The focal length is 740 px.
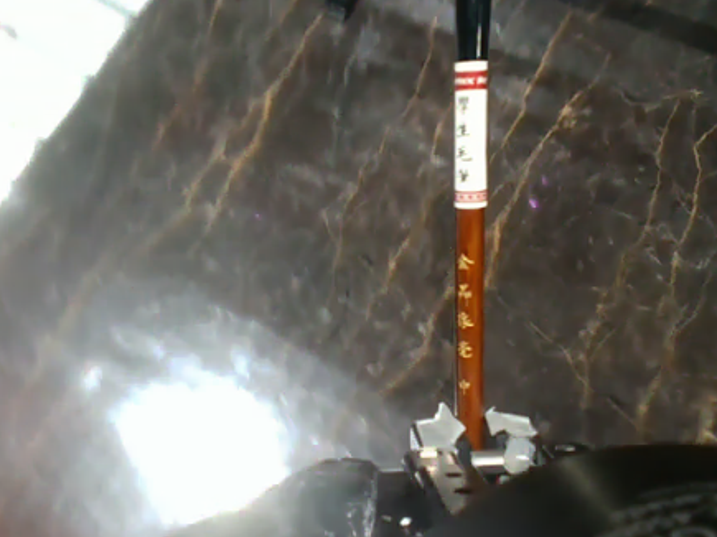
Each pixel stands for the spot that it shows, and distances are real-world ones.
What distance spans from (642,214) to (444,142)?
12.2 cm

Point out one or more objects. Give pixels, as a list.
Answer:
- orange-brown brush [467, 233]

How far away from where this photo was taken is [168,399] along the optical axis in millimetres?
396

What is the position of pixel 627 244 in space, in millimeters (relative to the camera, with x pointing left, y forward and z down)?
(-154, 433, -14)

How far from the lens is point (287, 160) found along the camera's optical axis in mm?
441

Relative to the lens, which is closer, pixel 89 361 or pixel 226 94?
pixel 89 361

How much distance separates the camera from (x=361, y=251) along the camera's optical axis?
426 mm

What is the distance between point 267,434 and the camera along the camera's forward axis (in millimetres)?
393

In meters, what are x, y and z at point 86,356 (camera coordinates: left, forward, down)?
(0.147, 0.401, 0.048)

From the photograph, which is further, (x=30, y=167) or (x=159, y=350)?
(x=30, y=167)

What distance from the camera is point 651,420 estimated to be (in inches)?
15.85

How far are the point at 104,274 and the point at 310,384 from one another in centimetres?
13.2

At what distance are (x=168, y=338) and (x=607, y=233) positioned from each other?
0.839ft

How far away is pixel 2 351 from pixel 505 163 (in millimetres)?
303

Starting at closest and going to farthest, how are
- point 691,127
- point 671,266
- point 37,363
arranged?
point 37,363
point 671,266
point 691,127

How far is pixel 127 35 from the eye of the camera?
1.520 ft

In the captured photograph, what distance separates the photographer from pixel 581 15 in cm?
47.9

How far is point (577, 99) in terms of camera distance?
460 millimetres
